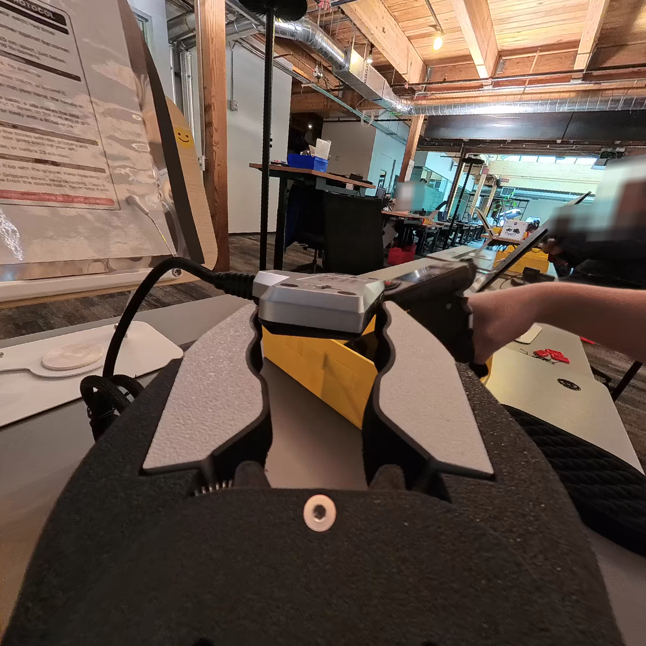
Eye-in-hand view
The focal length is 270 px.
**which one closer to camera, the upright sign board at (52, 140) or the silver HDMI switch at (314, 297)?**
the silver HDMI switch

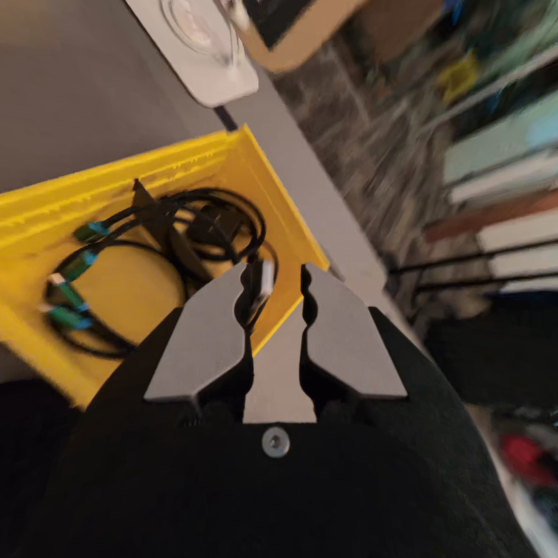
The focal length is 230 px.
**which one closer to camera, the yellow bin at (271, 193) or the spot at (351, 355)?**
the spot at (351, 355)

